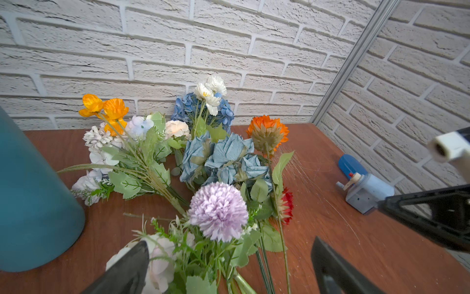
To slide the teal vase to the nearest side edge of the photo, which way should it move, right or left?
Answer:
left
In a per-half count of items, which half's total, right or left, does the teal vase add to?
Answer:
left
